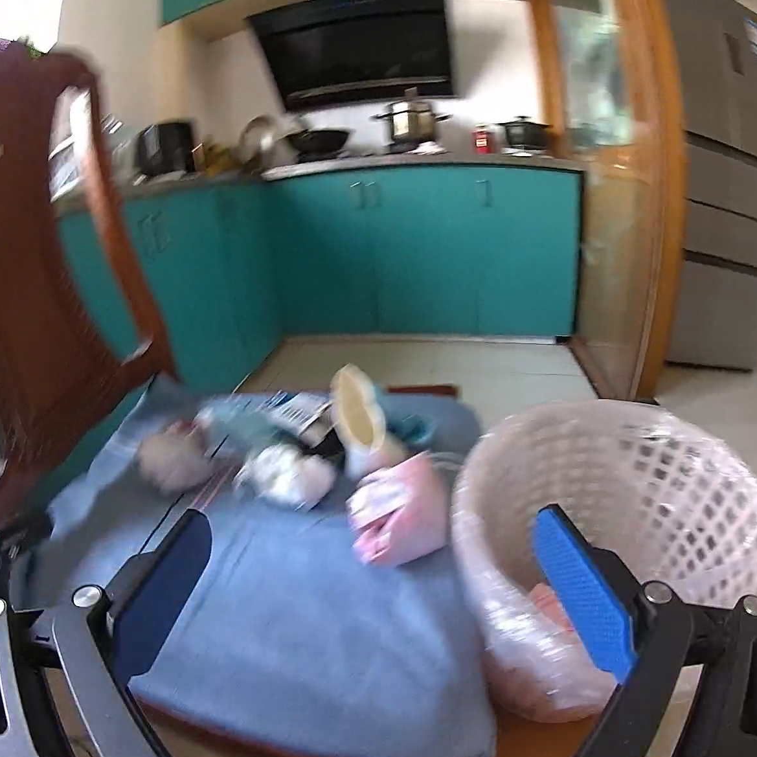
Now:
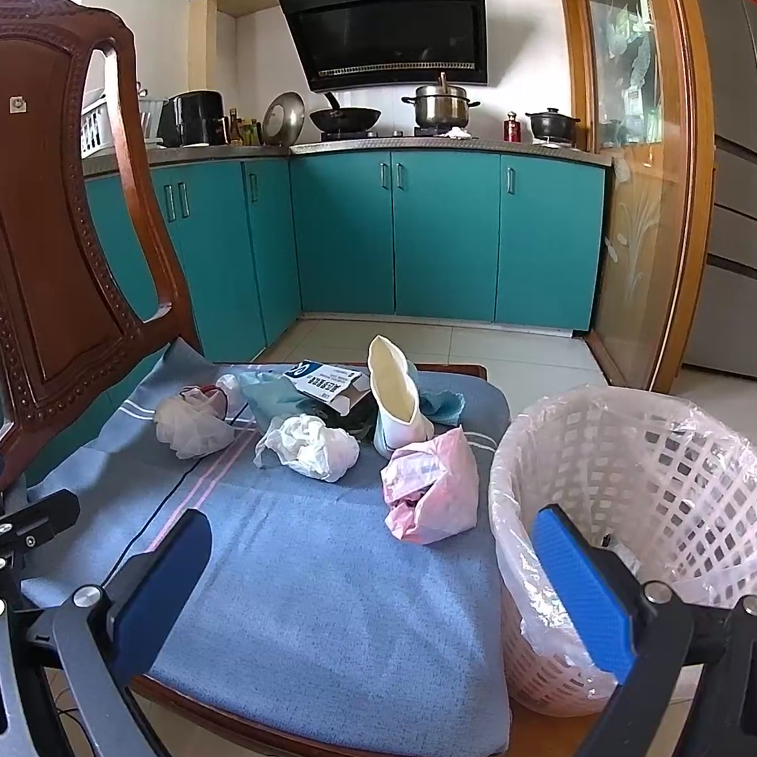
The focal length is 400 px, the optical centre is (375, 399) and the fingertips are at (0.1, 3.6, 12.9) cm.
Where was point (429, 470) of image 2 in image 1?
[396, 495]
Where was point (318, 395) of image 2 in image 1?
[290, 427]
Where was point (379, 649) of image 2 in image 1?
[355, 665]
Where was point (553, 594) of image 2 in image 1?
[518, 608]
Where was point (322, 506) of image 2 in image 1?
[298, 532]
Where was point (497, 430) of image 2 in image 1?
[465, 451]
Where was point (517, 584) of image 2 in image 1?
[481, 601]
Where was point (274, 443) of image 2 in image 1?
[249, 476]
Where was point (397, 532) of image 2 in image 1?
[367, 556]
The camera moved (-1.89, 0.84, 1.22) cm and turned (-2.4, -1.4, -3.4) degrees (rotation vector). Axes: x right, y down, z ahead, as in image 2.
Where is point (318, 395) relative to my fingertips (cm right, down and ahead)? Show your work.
Same point in image 1: (290, 427)
Lens distortion: too large to triangulate
Depth ≈ 35.5 cm
Right of the camera = (x - centre x) × depth / focal length = (318 - 375) × 35.5 / 400 = -5.1 cm
Down from the camera = (y - centre y) × depth / focal length = (395 - 399) × 35.5 / 400 = -0.4 cm
Offset = (right, down, depth) - fingertips = (-5.1, -0.4, 35.5) - (0.1, 3.6, 12.9) = (-5.2, -4.0, 22.6) cm
Would the fingertips close on that exact spot? no
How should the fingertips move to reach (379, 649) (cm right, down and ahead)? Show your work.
Same point in image 1: (355, 665)
Lens distortion: too large to triangulate
Depth ≈ 19.7 cm
Right of the camera ≈ 0.2 cm
Down from the camera ≈ 14.4 cm
Offset = (right, down, depth) - fingertips = (0.2, 14.4, 19.7) - (0.1, 3.6, 12.9) = (0.1, 10.8, 6.8) cm
Would the fingertips close on that exact spot? no
